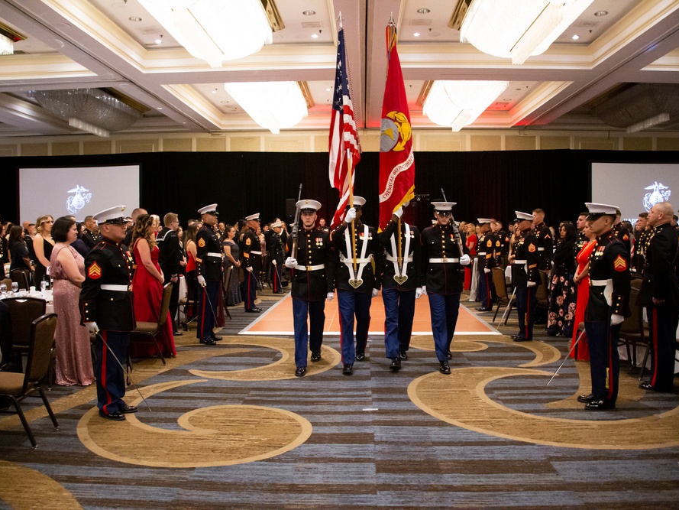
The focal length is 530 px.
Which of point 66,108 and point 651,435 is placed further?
point 66,108

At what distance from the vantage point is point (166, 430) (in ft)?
13.6

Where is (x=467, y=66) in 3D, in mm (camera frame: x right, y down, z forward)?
(2541, -3718, 10422)

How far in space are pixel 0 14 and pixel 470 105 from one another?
9.63 meters

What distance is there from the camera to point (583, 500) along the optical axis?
3.00 meters

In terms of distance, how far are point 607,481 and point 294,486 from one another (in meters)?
1.92

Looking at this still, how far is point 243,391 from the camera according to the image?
5.20 meters

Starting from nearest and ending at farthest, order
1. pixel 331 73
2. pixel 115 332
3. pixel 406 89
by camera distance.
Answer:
pixel 115 332 < pixel 331 73 < pixel 406 89

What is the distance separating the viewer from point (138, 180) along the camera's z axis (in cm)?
1717

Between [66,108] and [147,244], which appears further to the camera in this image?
[66,108]

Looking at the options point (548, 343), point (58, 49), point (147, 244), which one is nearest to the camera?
point (147, 244)

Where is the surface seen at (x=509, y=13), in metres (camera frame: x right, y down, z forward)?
(2.39, -3.40, 7.42)

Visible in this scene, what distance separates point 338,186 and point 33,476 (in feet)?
12.6

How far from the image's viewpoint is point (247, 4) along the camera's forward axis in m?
7.73

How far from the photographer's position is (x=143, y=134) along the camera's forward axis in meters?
17.8

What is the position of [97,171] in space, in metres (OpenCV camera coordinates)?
(-7.87, -2.71, 17.25)

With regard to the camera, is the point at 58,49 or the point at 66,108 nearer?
the point at 58,49

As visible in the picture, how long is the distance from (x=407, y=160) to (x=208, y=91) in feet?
31.3

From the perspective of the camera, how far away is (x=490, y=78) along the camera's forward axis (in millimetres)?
11111

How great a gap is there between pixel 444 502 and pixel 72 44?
30.5ft

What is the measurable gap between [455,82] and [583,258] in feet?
24.7

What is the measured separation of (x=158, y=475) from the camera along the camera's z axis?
11.1 feet

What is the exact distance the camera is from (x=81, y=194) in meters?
17.2
